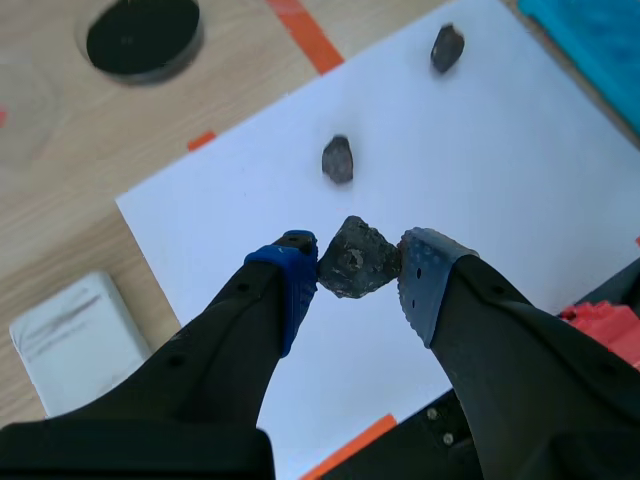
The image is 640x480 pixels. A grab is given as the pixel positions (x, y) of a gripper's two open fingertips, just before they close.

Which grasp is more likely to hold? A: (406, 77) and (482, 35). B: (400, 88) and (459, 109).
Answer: A

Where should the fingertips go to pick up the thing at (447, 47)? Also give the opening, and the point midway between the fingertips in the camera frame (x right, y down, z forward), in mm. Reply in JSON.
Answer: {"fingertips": [[415, 47], [474, 65]], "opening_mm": 40, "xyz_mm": [80, -126, 257]}

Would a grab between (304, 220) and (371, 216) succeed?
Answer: No

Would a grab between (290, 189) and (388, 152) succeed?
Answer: Yes

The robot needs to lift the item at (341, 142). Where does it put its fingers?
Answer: [[304, 163], [369, 162]]

